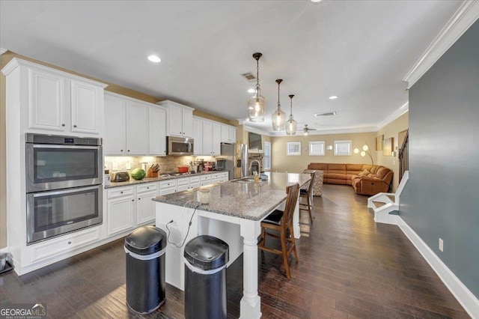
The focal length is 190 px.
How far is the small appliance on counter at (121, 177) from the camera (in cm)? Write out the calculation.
Edge pixels: (112, 177), (129, 176)
Actual size ~ 29.5 cm
Apparent size = sqrt((129 - 112)**2 + (177 - 176)**2) = 17 px
Distance from the camera = focal length * actual size / apparent size = 190 * 29.5 / 17 = 329.7 cm
